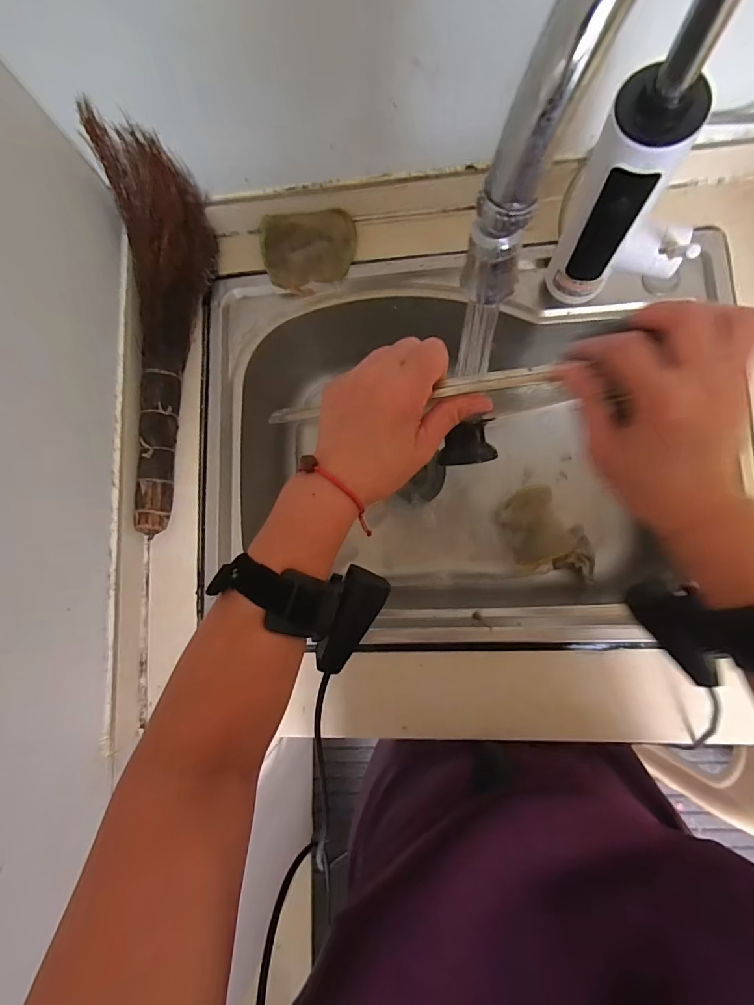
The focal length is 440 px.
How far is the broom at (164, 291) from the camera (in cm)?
46.6
